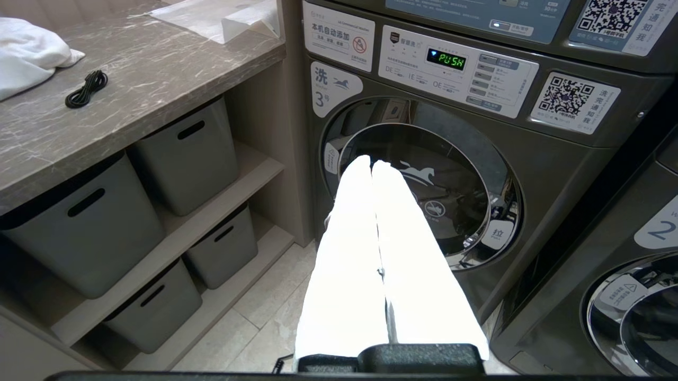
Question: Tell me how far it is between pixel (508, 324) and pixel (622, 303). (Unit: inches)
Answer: The distance is about 13.8 in.

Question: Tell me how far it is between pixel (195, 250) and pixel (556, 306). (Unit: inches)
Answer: The distance is about 39.7 in.

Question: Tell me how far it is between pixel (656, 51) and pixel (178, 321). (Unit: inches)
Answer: The distance is about 52.5 in.

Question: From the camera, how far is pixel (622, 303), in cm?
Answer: Estimated at 73.3 cm.

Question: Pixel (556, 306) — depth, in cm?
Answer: About 85.5 cm.

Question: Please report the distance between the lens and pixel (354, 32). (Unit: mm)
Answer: 691 mm or so.

